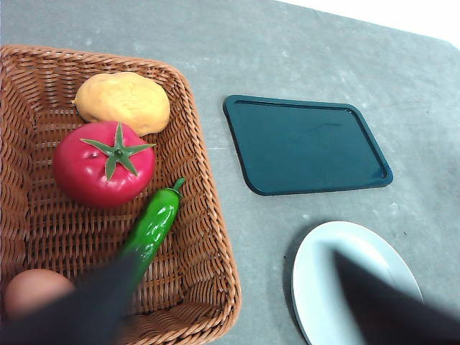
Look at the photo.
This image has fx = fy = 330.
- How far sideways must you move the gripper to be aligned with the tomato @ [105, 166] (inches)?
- Should be 4.3 inches to the left.
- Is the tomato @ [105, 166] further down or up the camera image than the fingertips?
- The tomato @ [105, 166] is further up in the camera image.
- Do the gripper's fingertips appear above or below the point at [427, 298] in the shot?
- In the shot, the gripper's fingertips are above the point at [427, 298].
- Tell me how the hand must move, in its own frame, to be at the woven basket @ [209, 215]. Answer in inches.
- In the end effector's own frame, reaching the woven basket @ [209, 215] takes a move of 1.0 inches to the left, 2.9 inches down and 6.6 inches forward.
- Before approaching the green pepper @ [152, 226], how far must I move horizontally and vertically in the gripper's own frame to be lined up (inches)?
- Move 3.0 inches to the left and 3.1 inches down.
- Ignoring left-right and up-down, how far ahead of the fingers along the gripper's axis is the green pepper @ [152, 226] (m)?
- Roughly 0.157 meters.
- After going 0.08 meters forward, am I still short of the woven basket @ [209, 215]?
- Yes
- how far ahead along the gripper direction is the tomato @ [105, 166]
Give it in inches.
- The tomato @ [105, 166]: 5.9 inches.
